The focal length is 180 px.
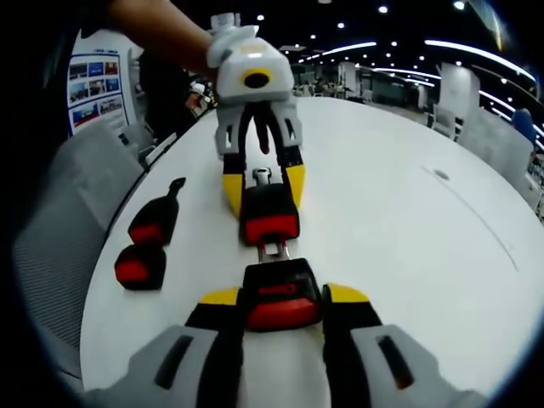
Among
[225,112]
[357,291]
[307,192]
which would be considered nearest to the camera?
[357,291]

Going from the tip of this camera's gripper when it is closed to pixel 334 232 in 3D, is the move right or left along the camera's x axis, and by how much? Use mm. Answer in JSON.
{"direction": "right", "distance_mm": 51}

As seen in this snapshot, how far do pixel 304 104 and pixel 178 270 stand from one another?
1.072 meters

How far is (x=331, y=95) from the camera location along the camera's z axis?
4297 millimetres

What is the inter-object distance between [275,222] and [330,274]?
6.2 centimetres

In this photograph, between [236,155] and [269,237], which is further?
[236,155]

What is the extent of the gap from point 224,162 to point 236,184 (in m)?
0.027

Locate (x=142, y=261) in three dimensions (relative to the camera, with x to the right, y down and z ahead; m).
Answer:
(-0.115, 0.045, 0.116)

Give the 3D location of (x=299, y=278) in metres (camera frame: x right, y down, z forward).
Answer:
(0.014, 0.045, 0.108)

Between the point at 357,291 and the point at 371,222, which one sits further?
the point at 371,222

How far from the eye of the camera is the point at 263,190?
0.601 feet

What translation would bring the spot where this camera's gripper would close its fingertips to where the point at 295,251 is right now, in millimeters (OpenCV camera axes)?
(12, -24, 29)

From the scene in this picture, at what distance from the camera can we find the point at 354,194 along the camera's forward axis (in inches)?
8.41

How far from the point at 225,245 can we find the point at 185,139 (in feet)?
1.730

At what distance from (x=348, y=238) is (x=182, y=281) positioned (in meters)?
0.159

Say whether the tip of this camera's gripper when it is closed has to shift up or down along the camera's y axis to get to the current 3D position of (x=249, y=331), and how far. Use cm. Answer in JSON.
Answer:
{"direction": "down", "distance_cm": 2.3}

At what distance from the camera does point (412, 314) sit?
90 millimetres

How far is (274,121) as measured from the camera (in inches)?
7.11

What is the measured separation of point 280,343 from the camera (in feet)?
0.306

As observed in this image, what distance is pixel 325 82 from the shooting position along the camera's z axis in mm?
4313

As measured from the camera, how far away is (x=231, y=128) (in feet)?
0.578

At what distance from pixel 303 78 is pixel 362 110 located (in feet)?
17.950

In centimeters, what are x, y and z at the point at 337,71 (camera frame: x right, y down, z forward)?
(191.2, -440.6, 430.5)

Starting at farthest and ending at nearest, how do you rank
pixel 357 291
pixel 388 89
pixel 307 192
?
pixel 388 89 → pixel 307 192 → pixel 357 291

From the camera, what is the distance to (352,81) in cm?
425.2

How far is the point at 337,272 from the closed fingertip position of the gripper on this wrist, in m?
0.046
